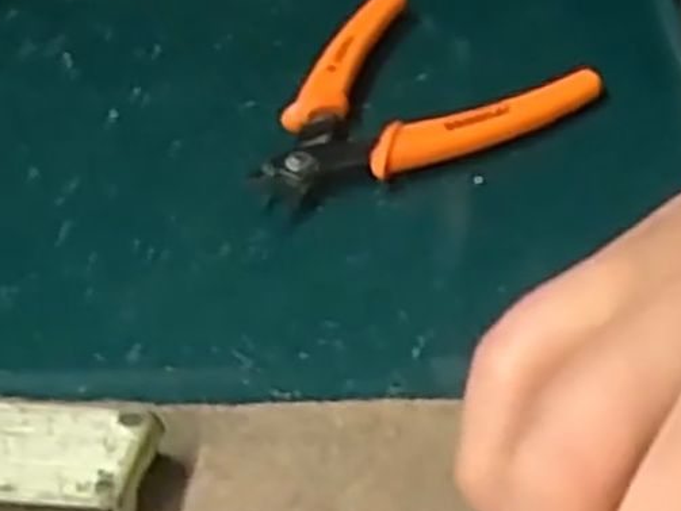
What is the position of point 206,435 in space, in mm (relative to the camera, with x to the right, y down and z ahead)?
(-33, 44, 261)

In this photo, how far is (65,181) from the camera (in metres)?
0.345

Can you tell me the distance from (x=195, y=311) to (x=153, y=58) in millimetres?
139

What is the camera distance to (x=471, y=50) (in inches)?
15.16

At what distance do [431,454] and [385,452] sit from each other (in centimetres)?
1.1

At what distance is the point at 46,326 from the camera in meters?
0.294

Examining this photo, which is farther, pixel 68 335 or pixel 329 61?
pixel 329 61

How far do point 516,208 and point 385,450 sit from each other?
100 millimetres

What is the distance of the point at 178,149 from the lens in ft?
1.159

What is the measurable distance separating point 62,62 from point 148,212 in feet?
0.325

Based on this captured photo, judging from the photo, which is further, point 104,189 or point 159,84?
point 159,84

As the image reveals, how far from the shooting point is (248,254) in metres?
0.311

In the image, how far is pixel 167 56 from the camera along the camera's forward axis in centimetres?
39.7

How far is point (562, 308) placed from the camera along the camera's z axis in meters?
0.176

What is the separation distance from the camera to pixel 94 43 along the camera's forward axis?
1.321ft

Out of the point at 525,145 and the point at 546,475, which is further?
the point at 525,145

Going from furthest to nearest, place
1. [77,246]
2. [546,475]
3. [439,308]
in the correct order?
[77,246]
[439,308]
[546,475]

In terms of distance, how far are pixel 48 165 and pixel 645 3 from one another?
0.777 ft

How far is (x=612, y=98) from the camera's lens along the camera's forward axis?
35.2cm

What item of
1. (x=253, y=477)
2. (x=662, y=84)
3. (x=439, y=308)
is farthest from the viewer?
(x=662, y=84)

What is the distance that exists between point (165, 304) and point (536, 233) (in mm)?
110

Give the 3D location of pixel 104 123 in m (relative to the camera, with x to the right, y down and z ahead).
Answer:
(-0.083, -0.046, 0.370)

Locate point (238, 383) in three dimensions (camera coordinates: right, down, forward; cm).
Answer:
(-2.6, 3.3, 27.4)
